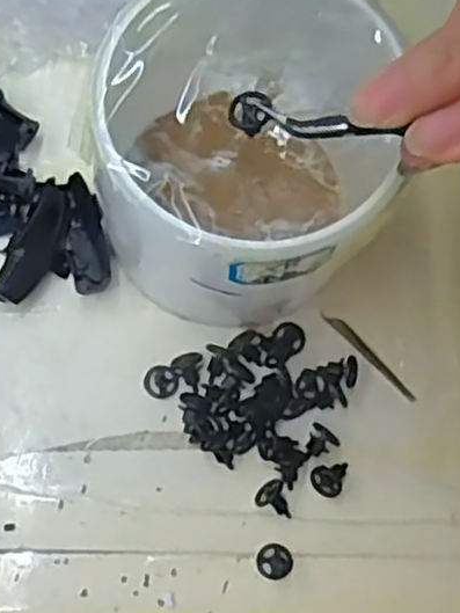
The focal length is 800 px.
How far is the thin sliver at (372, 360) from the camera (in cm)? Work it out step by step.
Opposite edges: (323, 313), (415, 400)
Real size ~ 4.2 cm
Size in pixels = sqrt((415 - 323)**2 + (400 - 313)**2) = 127 px
Distance = focal length * real size / size in pixels = 800 * 4.2 / 127 = 26.5 cm
